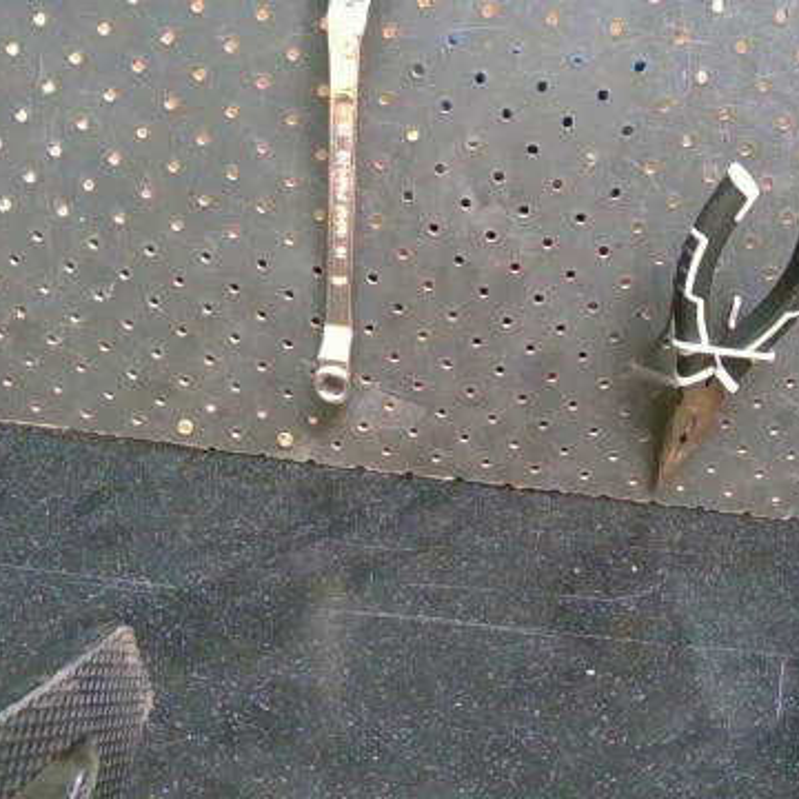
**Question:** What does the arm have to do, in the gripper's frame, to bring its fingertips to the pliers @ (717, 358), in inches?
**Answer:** 3.9 in to the right, then 1.9 in down, then 8.7 in forward

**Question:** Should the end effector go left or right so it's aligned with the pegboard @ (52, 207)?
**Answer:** left

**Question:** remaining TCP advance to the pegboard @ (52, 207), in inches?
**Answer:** 10.2 in

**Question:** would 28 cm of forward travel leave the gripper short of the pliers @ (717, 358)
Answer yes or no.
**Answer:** no

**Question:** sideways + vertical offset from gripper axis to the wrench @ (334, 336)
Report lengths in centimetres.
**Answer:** 7.5 cm to the left, then 5.1 cm down

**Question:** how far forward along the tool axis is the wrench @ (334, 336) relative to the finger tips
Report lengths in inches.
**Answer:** 10.0 in

